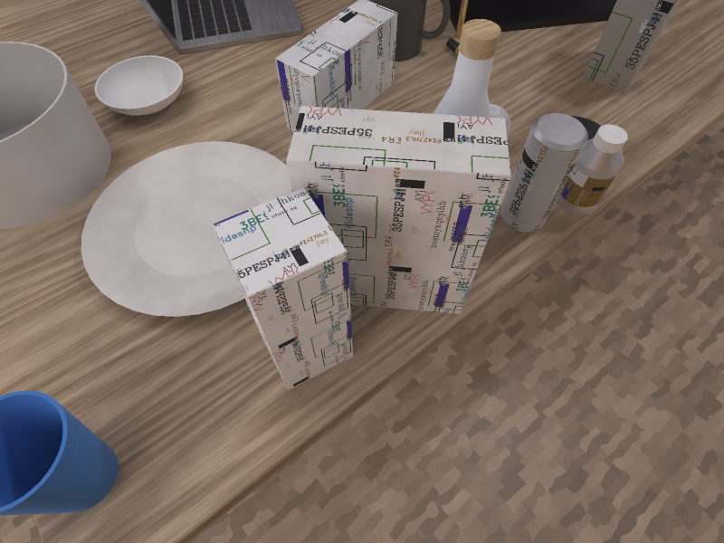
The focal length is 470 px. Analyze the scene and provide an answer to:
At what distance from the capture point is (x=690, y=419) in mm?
1291

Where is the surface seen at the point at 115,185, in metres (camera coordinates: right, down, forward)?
(-0.304, -0.107, 0.575)

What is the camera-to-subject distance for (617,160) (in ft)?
1.64

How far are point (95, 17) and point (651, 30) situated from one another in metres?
0.87

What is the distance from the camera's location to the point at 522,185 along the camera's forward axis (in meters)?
0.49

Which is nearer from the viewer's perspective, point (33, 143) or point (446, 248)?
point (446, 248)

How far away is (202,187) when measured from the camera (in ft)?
1.92

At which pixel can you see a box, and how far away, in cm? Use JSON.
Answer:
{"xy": [404, 198], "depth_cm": 34.9}

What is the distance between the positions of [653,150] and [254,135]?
1.765ft

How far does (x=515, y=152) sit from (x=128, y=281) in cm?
50.0

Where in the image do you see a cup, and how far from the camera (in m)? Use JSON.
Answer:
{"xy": [36, 451], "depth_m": 0.385}

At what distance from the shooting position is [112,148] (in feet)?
2.06

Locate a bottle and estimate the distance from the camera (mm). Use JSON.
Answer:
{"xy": [594, 171], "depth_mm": 505}

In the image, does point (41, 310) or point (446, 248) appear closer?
point (446, 248)

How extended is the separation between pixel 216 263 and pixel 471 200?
305 millimetres

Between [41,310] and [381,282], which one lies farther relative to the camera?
[41,310]

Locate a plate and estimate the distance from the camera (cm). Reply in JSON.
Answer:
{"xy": [171, 229], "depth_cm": 54.9}

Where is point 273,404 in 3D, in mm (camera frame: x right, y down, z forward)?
(-84, 126, 441)

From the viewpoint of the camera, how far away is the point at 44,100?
63.1 centimetres

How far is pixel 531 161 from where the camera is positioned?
0.47 meters

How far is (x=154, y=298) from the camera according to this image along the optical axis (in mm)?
490
